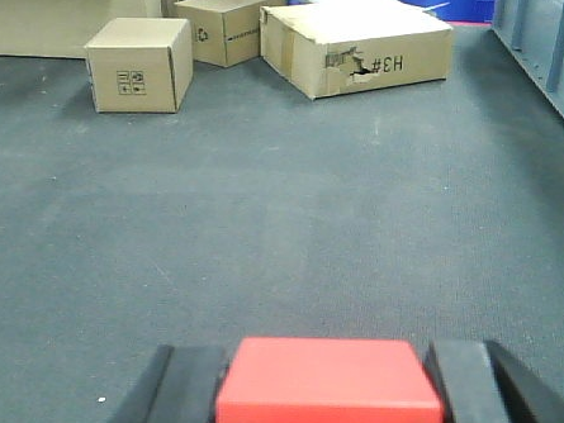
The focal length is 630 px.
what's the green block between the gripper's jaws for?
i can't tell what it's for, but the block between the jaws is red, not green.

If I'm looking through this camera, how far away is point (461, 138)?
0.806 m

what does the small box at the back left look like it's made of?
it looks like it's made of brown cardboard.

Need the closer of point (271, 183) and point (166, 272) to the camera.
point (166, 272)

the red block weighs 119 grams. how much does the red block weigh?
119 grams

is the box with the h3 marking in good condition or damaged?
it's damaged, with a torn patch on its side.

